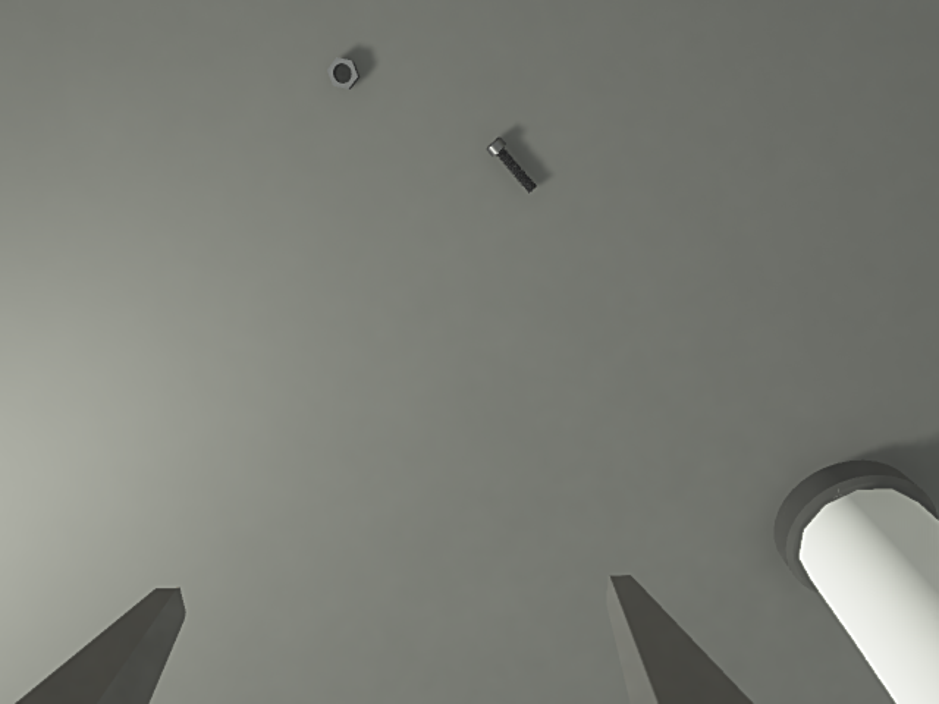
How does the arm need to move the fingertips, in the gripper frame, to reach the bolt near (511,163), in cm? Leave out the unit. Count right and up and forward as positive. [+3.9, +5.5, +23.7]
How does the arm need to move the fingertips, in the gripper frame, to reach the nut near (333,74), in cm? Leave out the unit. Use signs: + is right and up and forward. [-4.7, +9.6, +24.1]
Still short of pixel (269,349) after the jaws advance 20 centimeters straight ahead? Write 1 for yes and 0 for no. 1
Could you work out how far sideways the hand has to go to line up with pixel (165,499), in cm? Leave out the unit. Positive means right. -17.2
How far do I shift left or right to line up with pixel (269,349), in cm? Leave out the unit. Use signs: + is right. -9.5
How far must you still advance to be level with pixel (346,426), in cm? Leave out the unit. 24.1
